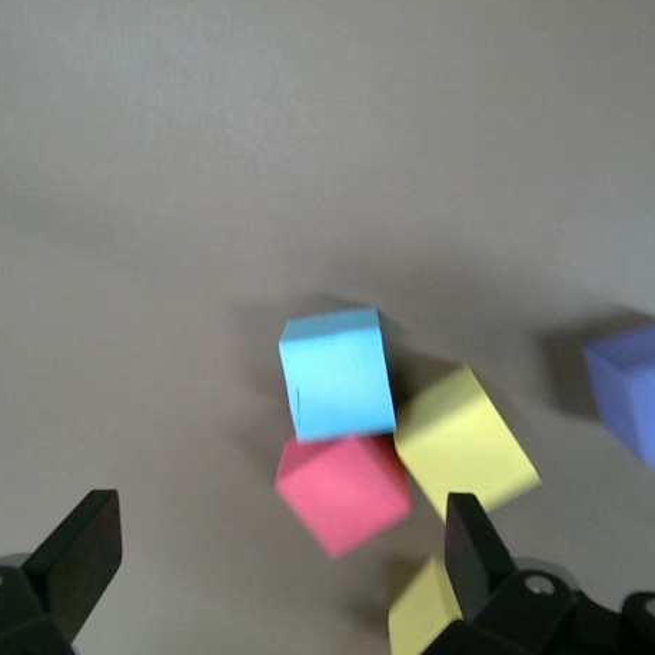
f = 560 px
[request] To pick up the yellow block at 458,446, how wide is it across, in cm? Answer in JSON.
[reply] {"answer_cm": 6}
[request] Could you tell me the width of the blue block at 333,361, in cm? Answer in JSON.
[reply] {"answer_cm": 6}
